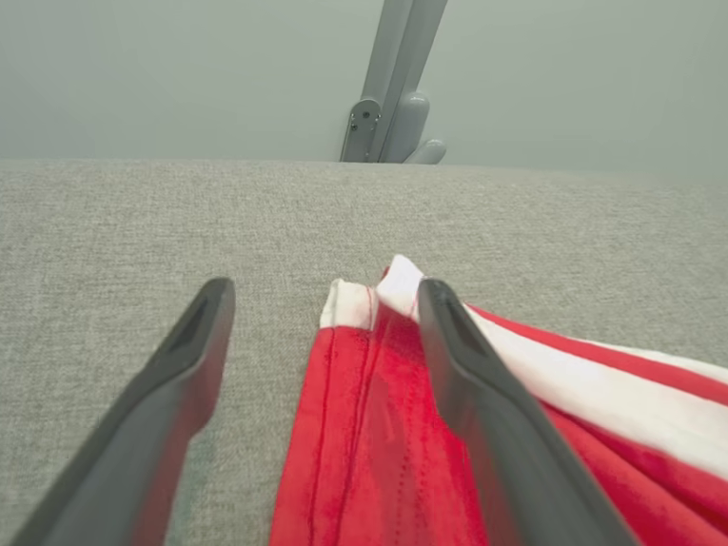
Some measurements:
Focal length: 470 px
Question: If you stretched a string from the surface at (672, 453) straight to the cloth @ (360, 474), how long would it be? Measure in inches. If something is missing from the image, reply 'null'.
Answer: 3.1

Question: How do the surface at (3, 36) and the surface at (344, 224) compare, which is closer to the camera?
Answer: surface at (344, 224)

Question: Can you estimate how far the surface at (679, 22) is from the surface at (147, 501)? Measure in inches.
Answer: 27.9

